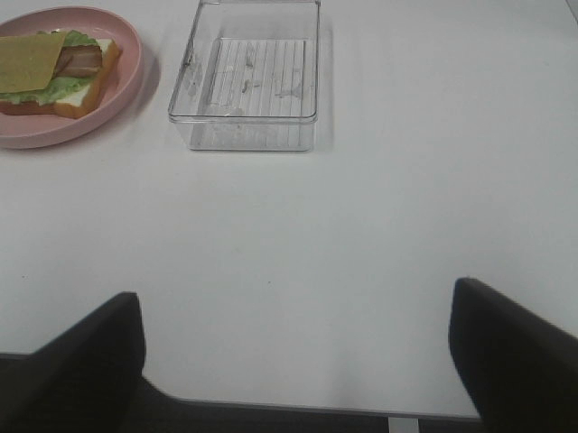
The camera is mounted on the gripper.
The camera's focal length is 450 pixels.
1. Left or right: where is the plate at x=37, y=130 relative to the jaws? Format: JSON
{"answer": "left"}
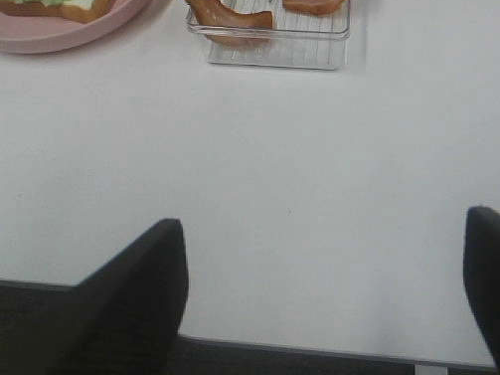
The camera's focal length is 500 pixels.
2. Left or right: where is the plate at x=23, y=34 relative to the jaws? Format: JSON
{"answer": "left"}
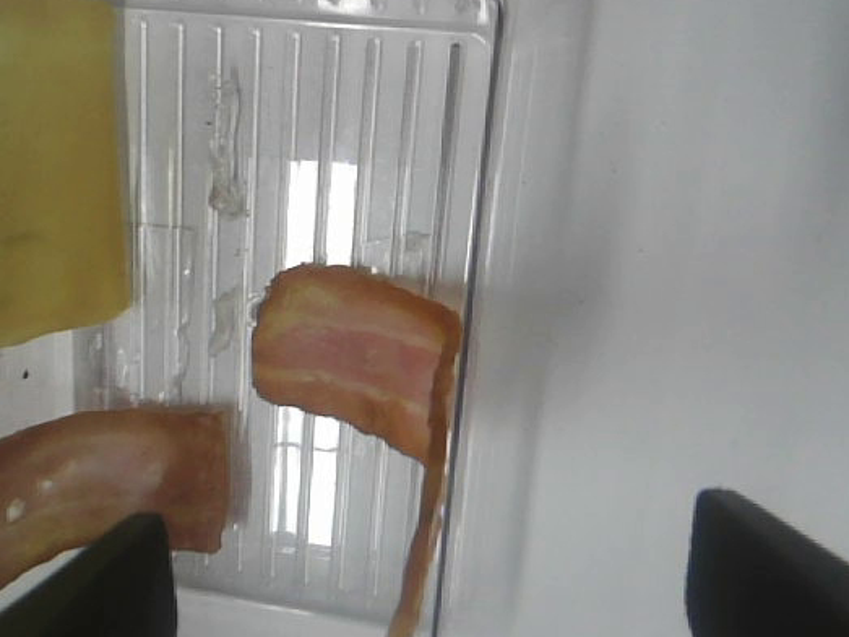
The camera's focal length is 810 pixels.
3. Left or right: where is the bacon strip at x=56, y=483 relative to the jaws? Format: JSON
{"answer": "left"}
